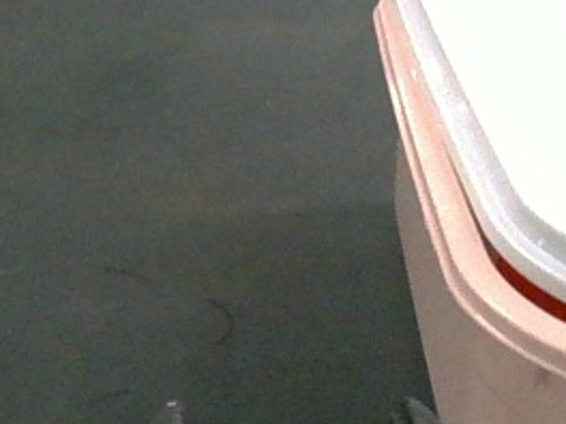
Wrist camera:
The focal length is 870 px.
Q: The point at (123,397) and the point at (78,84): which of them is farther from the lens?
A: point at (78,84)
Q: Are the camera and the point at (183,337) separated by more than 12 inches? Answer yes or no.
A: yes
Q: quick q: the point at (260,236) under 40 inches from the cam? Answer yes or no.
A: yes
Q: Camera-to-point at (76,245) range? (Unit: inches) Roughly is fine. Leave out the unit.
A: 21
Q: How far into the scene is the point at (196,133), counting from the camera? (Unit: inches) Roughly is fine. Leave out the unit.
A: 26
Q: What is the direct line distance between the point at (78,84) and the point at (123,397)? (Unit: inches) Roughly is fine. Leave out the unit.
A: 15
Q: how far away is the point at (209,292) from the camera in this shot
(Unit: inches) Roughly is fine. Leave out the unit.
A: 20
Q: how far apart the point at (196,133) and the point at (76,245)
(Unit: inches) Roughly is fine. Leave out the unit.
A: 7
